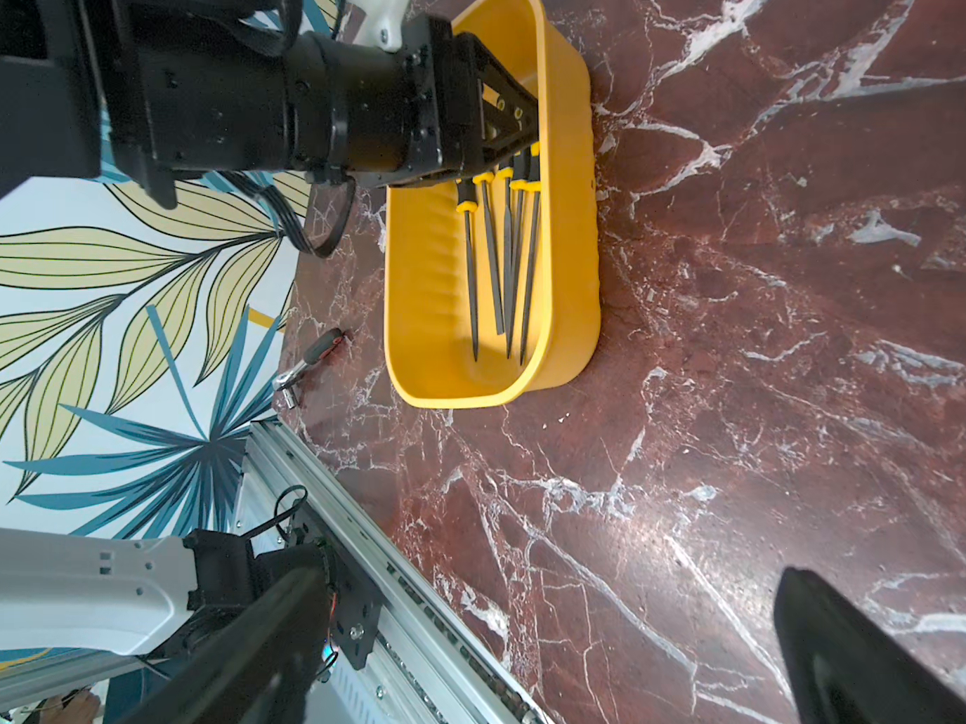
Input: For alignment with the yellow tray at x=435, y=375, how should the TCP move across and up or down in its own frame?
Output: left: 8.8 cm / down: 10.5 cm
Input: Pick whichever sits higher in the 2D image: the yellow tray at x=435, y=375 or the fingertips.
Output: the yellow tray at x=435, y=375
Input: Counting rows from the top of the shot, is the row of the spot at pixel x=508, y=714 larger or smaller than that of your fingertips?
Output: larger
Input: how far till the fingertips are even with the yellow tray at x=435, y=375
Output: about 24.2 cm
